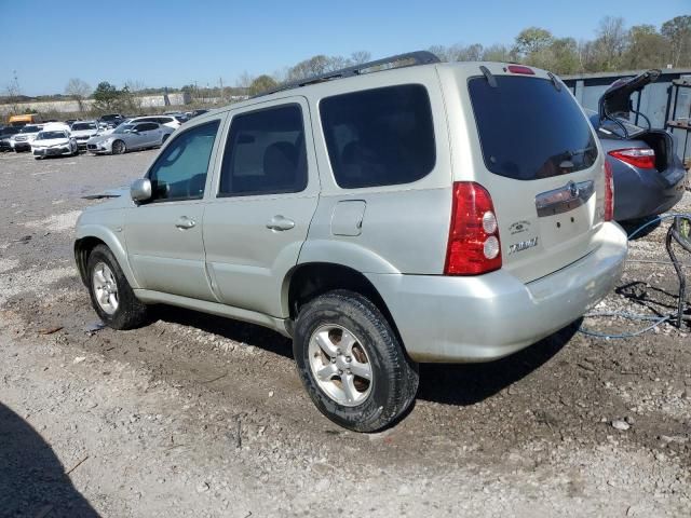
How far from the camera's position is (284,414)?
11.5 feet

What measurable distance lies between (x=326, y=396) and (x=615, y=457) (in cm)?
153

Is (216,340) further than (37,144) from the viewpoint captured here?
No

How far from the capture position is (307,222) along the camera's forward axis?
3121 millimetres

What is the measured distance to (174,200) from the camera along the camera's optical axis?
4.17 meters

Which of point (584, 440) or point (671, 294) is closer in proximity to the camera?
point (584, 440)

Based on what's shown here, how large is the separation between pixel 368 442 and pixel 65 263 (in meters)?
6.04

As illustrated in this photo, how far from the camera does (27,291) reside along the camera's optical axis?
6594 mm

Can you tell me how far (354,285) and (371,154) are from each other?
734mm

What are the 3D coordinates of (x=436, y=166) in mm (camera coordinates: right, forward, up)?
(429, 2684, 434)

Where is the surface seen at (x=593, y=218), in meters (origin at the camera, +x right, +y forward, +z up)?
(1.46, 3.37, 0.24)

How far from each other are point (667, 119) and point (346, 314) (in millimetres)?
9786

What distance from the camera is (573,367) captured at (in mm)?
3738

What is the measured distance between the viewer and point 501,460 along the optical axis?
288 centimetres

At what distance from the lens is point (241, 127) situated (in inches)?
147

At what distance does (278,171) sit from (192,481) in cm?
179

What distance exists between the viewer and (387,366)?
294cm

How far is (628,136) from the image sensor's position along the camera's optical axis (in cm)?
612

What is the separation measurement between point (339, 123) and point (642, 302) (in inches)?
124

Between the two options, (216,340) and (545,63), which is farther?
(545,63)

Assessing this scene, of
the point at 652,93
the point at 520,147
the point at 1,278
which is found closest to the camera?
the point at 520,147

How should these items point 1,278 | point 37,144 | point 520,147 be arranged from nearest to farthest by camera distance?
point 520,147
point 1,278
point 37,144

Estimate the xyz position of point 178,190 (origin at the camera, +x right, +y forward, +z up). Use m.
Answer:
(-1.22, 4.18, 0.50)
